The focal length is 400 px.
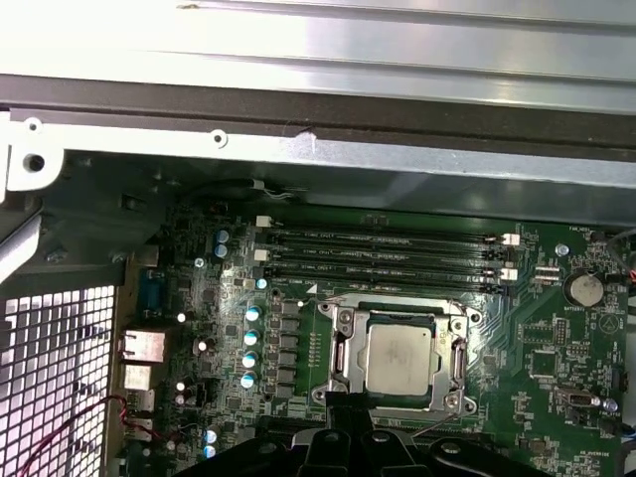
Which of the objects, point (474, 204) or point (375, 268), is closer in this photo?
point (474, 204)

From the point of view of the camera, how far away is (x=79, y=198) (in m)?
0.14

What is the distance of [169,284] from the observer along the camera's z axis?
0.25 m

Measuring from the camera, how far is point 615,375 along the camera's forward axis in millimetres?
241

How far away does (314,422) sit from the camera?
0.803ft

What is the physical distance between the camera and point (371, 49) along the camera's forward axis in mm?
276

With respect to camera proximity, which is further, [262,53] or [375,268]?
[262,53]

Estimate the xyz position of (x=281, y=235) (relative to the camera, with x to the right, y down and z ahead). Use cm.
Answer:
(-2.2, -0.6, 24.7)

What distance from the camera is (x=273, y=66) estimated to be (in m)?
0.28

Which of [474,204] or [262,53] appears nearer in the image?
[474,204]

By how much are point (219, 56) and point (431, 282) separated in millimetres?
216

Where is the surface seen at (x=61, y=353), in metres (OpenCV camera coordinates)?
(-0.114, 0.049, 0.173)

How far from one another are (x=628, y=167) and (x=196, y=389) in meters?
0.23

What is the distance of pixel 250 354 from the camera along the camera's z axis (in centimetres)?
24.5

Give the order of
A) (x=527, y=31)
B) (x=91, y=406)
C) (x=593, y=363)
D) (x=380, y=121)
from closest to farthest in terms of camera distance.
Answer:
(x=380, y=121)
(x=91, y=406)
(x=593, y=363)
(x=527, y=31)

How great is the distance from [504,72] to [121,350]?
1.000 feet

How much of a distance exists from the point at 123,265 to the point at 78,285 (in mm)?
41

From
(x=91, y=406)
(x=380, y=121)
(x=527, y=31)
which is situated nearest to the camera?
(x=380, y=121)

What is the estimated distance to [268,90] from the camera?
0.333 ft

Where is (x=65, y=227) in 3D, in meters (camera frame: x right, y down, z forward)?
(-0.086, -0.006, 0.133)

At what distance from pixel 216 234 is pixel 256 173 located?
7.5cm

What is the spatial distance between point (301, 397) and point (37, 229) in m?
0.18

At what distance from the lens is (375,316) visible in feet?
0.80
